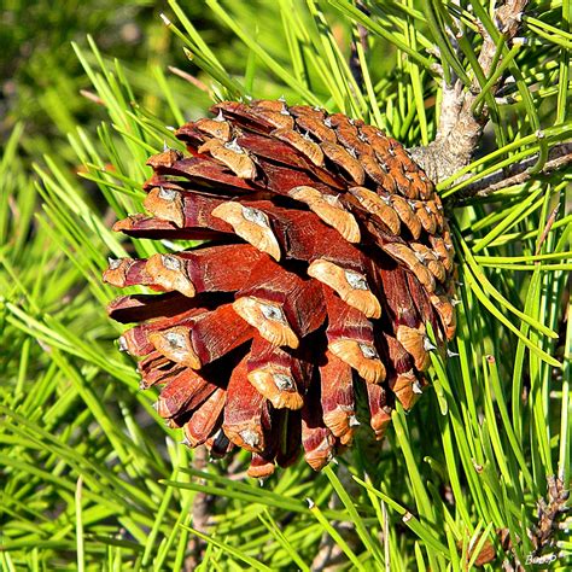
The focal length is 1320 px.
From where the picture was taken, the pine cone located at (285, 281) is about 26 cm away.
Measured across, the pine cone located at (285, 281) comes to 7 cm.
